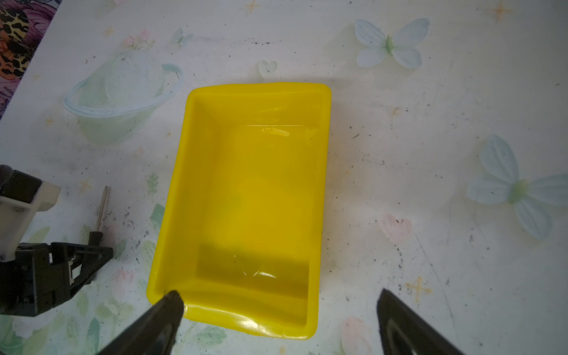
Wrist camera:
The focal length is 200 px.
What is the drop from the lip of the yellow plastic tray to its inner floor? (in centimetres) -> 7.5 centimeters
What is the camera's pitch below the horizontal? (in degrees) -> 72 deg
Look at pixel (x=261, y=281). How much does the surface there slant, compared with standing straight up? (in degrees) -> 89 deg
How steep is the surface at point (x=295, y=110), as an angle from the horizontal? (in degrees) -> 89 deg
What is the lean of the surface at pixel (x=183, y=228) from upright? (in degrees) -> 1 deg
